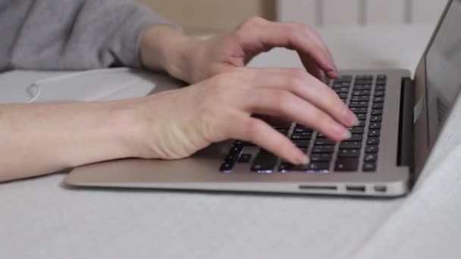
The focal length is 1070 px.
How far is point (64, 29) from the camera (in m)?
1.366
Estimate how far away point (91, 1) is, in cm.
135.8
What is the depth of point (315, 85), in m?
0.925
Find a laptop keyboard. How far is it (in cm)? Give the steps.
Position in the image: (324, 147)
Edge pixels: (223, 171), (382, 109)
Apparent size = sqrt((382 - 223)^2 + (171 - 109)^2) = 171 px
True size: about 15.0 cm
Distance from the camera = focal length * true size / apparent size = 1070 * 15.0 / 171 = 93.9 cm
